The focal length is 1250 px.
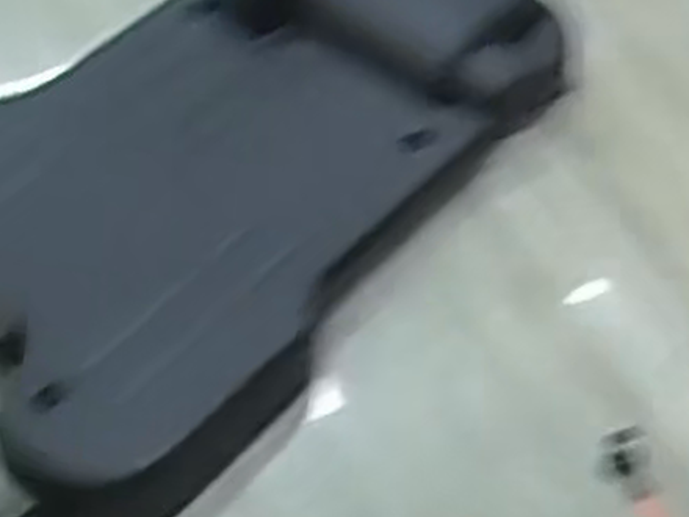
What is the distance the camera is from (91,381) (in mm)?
685

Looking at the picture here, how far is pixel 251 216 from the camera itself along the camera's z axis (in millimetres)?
751

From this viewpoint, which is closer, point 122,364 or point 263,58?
point 122,364

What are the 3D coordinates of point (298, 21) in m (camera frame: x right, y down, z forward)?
(-0.031, -0.158, 0.838)

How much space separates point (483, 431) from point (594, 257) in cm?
14.8

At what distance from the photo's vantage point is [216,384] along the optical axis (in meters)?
0.678

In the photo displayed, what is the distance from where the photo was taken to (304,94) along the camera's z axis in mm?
807

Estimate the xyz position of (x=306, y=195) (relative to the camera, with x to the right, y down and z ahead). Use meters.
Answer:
(-0.023, -0.038, 0.757)

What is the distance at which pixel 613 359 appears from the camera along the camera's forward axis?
0.749 meters

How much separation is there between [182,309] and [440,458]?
6.66 inches

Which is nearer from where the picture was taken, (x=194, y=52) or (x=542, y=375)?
(x=542, y=375)

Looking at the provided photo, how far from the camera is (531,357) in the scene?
29.34 inches

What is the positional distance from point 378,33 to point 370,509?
32.3cm

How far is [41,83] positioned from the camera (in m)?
0.843

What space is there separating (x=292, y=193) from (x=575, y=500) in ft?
0.803

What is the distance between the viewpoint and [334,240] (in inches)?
29.26

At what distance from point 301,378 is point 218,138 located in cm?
16.7

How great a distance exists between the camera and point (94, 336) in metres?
0.702

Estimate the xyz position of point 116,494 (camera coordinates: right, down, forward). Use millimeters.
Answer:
(-118, 122, 652)

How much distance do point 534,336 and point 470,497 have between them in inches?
4.72

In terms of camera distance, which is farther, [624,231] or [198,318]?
[624,231]
